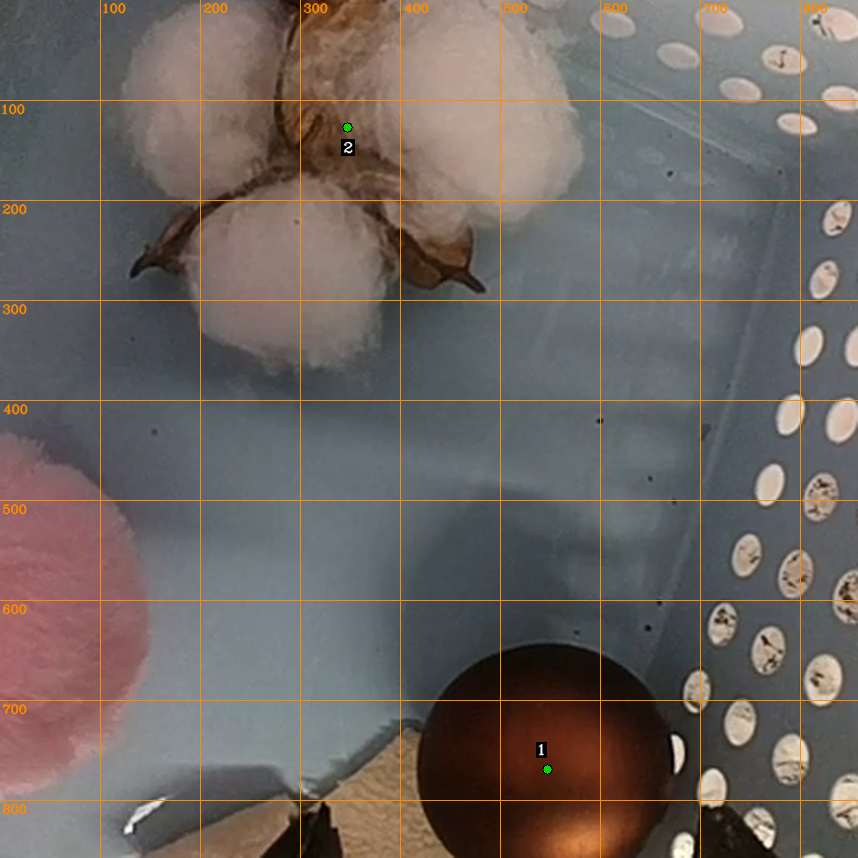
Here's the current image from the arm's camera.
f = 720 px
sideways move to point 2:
2.8 cm to the left
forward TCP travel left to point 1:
1.6 cm
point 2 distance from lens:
10.8 cm
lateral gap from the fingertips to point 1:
0.5 cm to the right
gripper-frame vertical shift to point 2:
9.4 cm up
